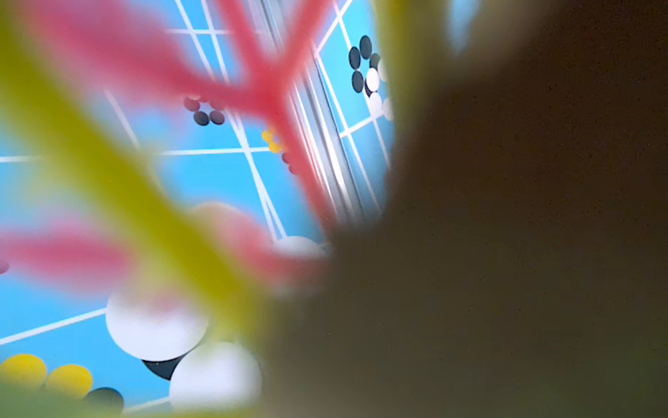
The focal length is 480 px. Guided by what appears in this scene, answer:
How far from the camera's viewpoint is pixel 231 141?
0.589m

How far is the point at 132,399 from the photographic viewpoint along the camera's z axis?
1.538 feet

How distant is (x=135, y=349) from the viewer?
1.581 ft

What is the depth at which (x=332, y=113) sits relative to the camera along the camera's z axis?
59.2 centimetres

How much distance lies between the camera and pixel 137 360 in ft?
1.576

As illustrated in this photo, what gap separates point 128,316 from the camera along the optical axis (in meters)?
0.488

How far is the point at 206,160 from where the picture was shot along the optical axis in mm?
577

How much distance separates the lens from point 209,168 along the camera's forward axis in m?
0.576

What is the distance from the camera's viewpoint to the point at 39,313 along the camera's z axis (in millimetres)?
462
